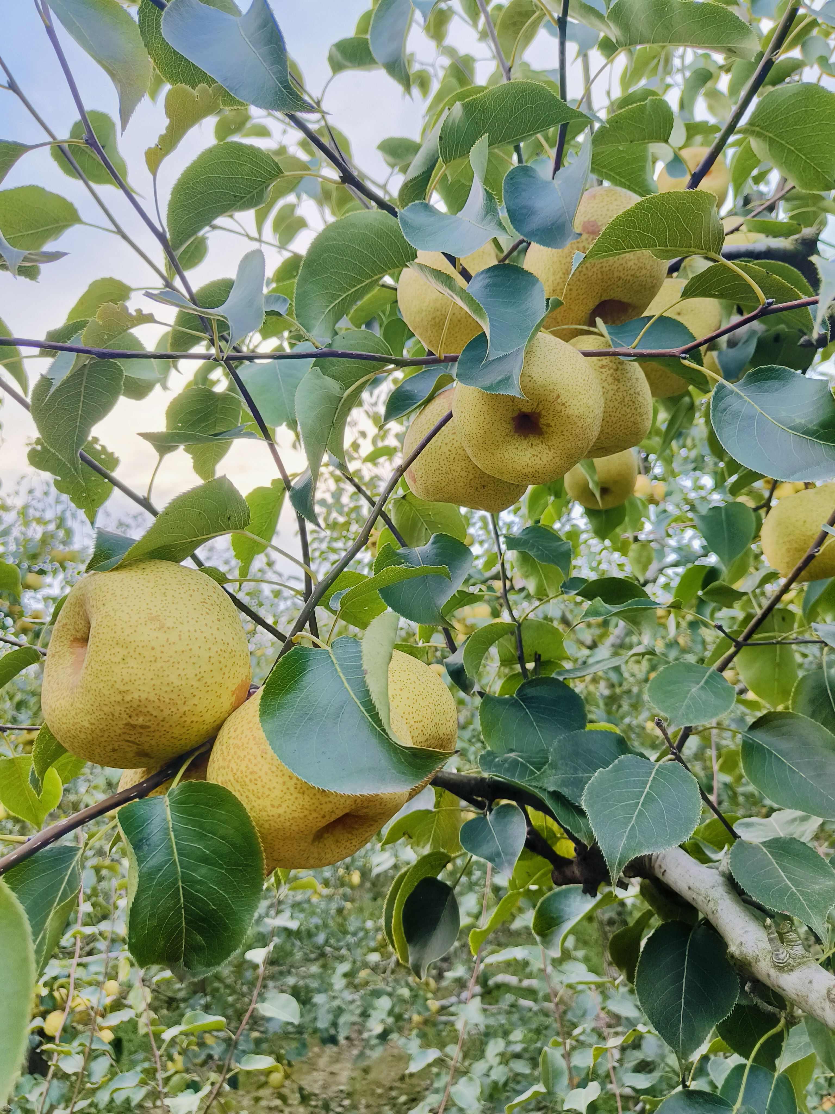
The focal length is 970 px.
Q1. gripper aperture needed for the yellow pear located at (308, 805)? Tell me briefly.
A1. About 0.086 m.

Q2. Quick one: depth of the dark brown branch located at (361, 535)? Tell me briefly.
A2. About 0.394 m.

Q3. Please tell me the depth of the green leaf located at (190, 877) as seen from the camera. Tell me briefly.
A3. 0.314 m.

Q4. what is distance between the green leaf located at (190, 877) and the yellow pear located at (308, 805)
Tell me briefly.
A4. 0.050 m or so.

